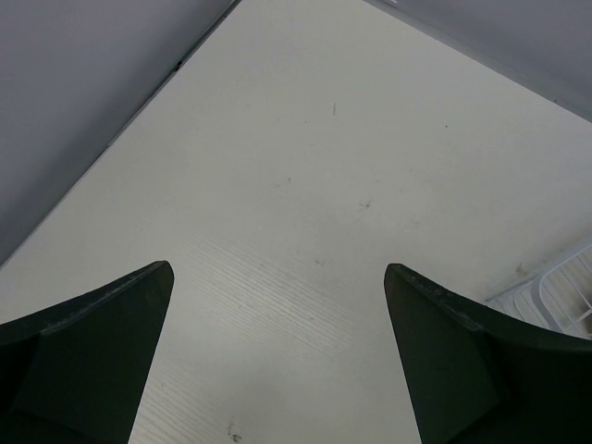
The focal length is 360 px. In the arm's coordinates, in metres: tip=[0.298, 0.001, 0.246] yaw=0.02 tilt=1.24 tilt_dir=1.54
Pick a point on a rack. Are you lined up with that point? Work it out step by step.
Rack: pixel (555, 296)
Spot straight below the gripper: (257, 322)
Gap right in the image ≈ 0.337 m
Gap up in the image ≈ 0.031 m
Image right, in the arm's axes = (cos(yaw), sin(yaw)) = (cos(0.02), sin(0.02)) = (1.000, 0.020)
Image up, in the arm's axes = (-sin(yaw), cos(yaw)) = (-0.020, 1.000)
Move = gap right × image right + gap up × image up = 0.337 × (1.000, 0.020) + 0.031 × (-0.020, 1.000) = (0.336, 0.038) m
Target = tip + move = (0.298, 0.001) + (0.336, 0.038) = (0.634, 0.039) m
Distance to move = √(0.336² + 0.038²) = 0.338 m
Lined up (within 0.02 m)? 0.338 ≥ 0.02, so no
